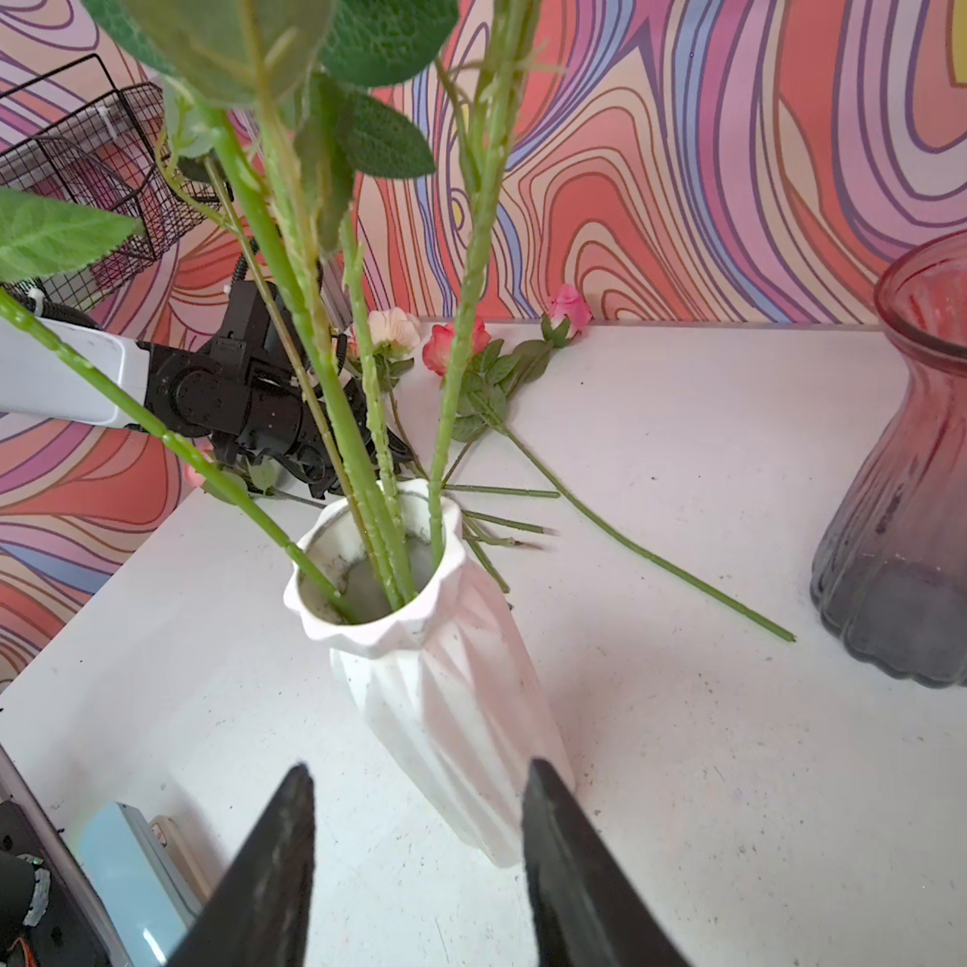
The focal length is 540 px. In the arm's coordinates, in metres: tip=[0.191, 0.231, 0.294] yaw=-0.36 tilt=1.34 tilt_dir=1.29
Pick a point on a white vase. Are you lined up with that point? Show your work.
White vase: pixel (437, 673)
Spot straight below the gripper: below the picture
Gap right in the picture ≈ -0.014 m
Gap up in the picture ≈ 0.068 m
Picture right, in the arm's axes = (cos(yaw), sin(yaw)) = (cos(-0.36), sin(-0.36)) = (0.936, -0.352)
Picture up, in the arm's axes = (-sin(yaw), cos(yaw)) = (0.352, 0.936)
Move = gap right × picture right + gap up × picture up = -0.014 × (0.936, -0.352) + 0.068 × (0.352, 0.936) = (0.011, 0.069) m
New position = tip + move = (0.191, 0.231) + (0.011, 0.069) = (0.202, 0.300) m
Length of the move = √(0.011² + 0.069²) = 0.070 m
Lined up (within 0.02 m)? 0.070 ≥ 0.02, so no
